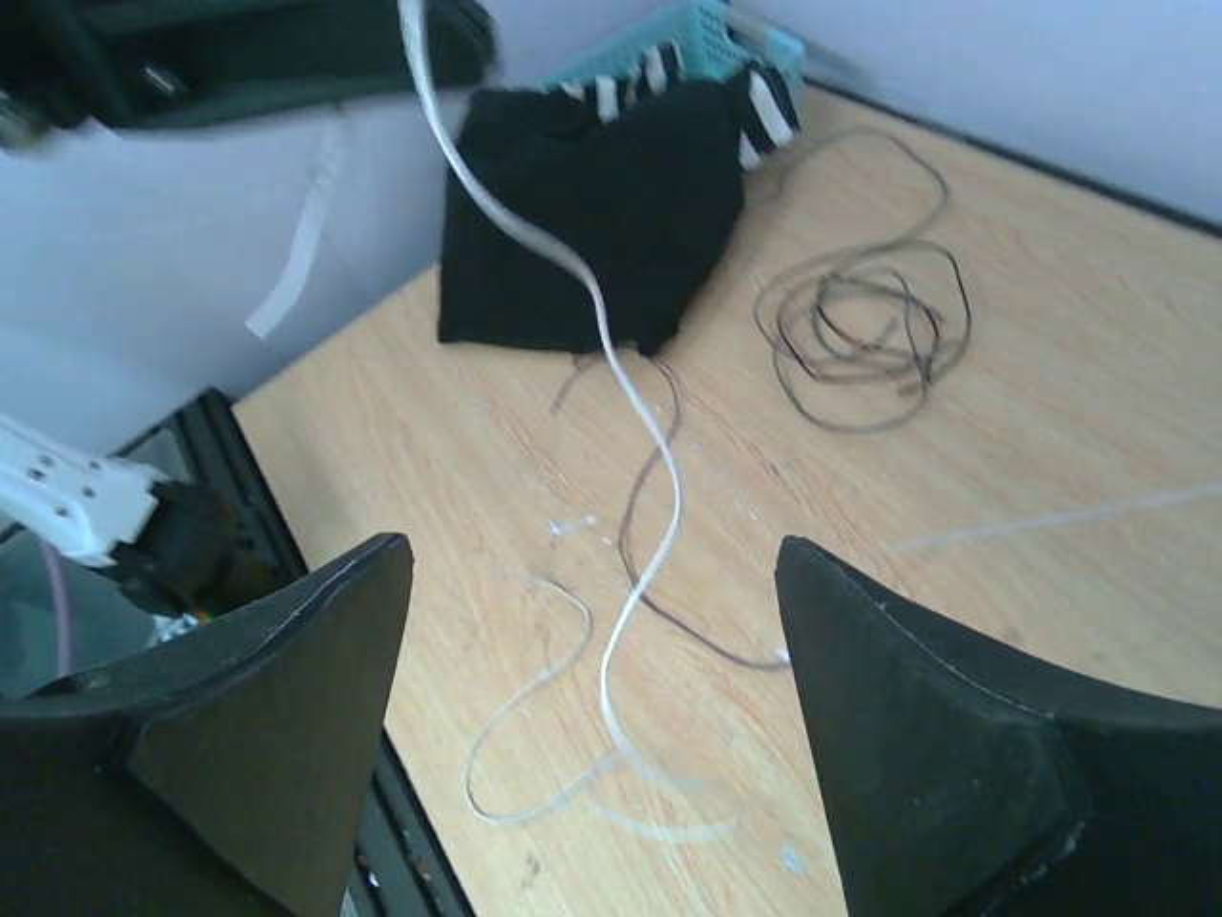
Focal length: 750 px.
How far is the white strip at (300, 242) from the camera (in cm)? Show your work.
Actual span ≈ 24.2 cm
Edge pixels: (262, 336), (346, 131)
Span in pixels = √((346 - 262)² + (336 - 131)²) = 222 px
Distance = focal length × actual span / span in pixels = 750 × 24.2 / 222 = 81.8 cm
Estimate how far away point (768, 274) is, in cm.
67.4
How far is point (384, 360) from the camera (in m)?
0.765
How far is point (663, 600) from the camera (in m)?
0.527
